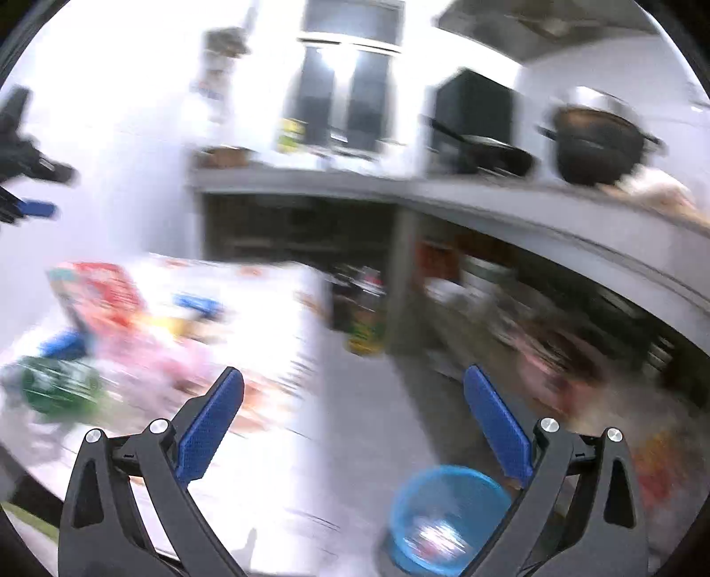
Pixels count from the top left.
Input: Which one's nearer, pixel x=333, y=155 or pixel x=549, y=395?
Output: pixel x=549, y=395
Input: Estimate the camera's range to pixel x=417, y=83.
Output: 1.40 metres
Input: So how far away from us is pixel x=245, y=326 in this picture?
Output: 0.45 metres
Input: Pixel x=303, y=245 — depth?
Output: 1.55 metres
